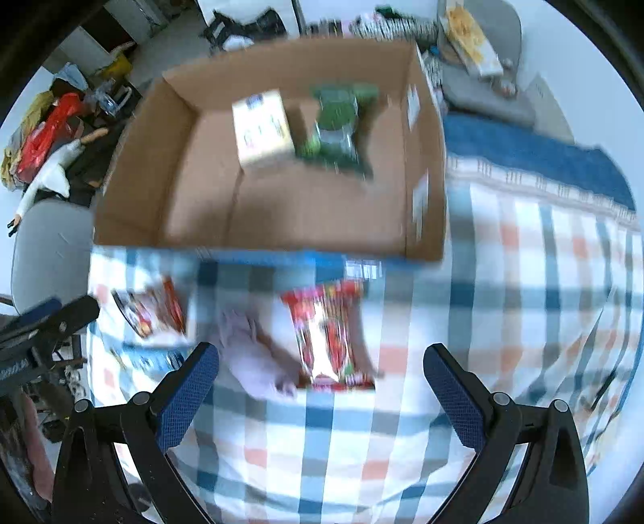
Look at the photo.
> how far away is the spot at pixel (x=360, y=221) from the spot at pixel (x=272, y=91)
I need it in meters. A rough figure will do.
roughly 0.20 meters
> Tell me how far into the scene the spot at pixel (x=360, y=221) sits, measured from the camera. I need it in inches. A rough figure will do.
9 inches.
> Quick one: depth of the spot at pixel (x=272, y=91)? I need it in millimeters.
243 millimeters from the camera.
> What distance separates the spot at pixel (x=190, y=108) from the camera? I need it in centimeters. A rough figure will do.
It's 27 centimeters away.
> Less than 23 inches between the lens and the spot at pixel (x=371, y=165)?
Yes
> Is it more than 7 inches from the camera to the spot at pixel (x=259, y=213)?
Yes
